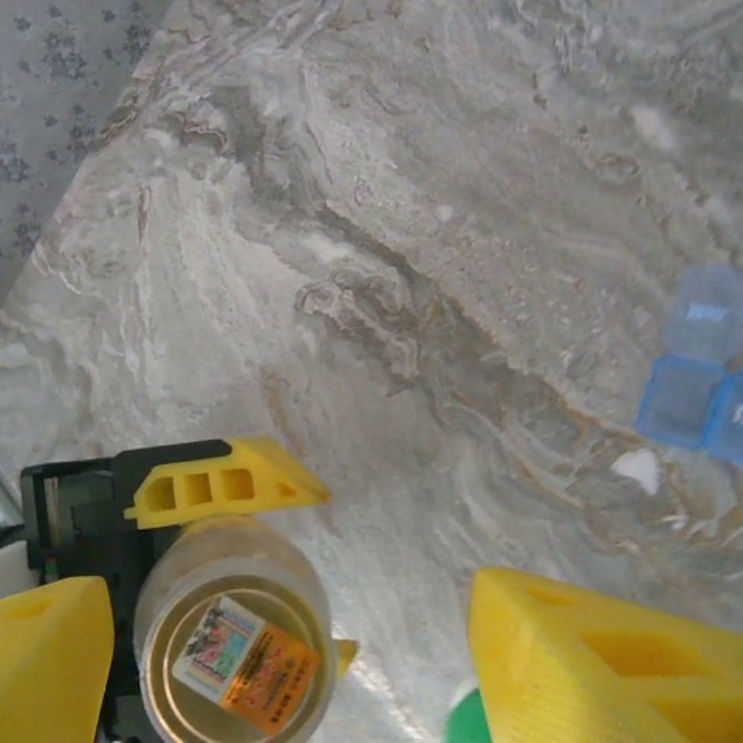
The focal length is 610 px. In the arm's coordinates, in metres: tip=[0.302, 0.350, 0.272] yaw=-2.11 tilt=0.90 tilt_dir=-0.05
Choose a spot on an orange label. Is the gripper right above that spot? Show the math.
Orange label: pixel (265, 695)
Spot straight below the gripper: (549, 573)
Offset right in the image ≈ -0.022 m
Offset up in the image ≈ -0.019 m
Image right, in the arm's axes = (cos(yaw), sin(yaw)) = (cos(-2.11), sin(-2.11)) = (-0.513, -0.858)
Image up, in the arm's axes = (-sin(yaw), cos(yaw)) = (0.858, -0.513)
Move = offset right × image right + offset up × image up = -0.022 × (-0.513, -0.858) + (-0.019) × (0.858, -0.513) = (-0.005, 0.029) m
Target = tip + move = (0.302, 0.350) + (-0.005, 0.029) = (0.297, 0.379) m
Length of the move = √((-0.005)² + 0.029²) = 0.029 m
Lined up (within 0.02 m)? 0.029 ≥ 0.02, so no
